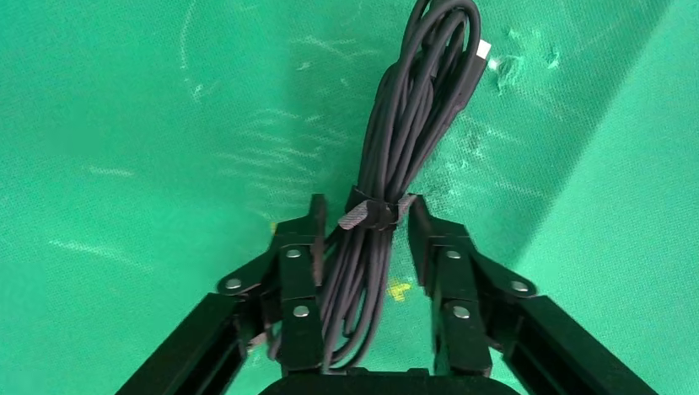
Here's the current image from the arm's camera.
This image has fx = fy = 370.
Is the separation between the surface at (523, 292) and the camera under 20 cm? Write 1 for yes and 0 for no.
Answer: 1
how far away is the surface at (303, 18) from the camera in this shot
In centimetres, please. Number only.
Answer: 16.3
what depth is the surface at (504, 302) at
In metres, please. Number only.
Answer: 0.103
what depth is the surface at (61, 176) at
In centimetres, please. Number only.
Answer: 18.0
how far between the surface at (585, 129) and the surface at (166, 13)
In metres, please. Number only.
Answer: 0.201
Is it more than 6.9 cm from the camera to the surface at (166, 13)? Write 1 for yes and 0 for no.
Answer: 1
